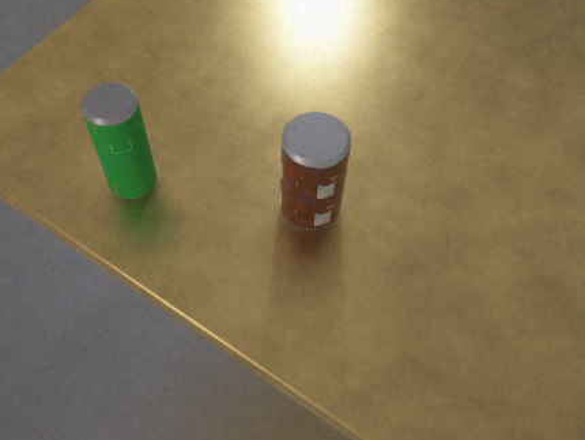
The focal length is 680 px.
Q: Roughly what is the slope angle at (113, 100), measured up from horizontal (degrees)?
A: 0°.
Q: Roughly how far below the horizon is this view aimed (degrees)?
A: 59°.
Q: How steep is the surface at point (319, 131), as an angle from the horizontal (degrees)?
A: 0°.
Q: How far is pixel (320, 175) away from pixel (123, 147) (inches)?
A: 7.6 inches.
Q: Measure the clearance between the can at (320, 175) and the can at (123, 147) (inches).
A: 5.4 inches.
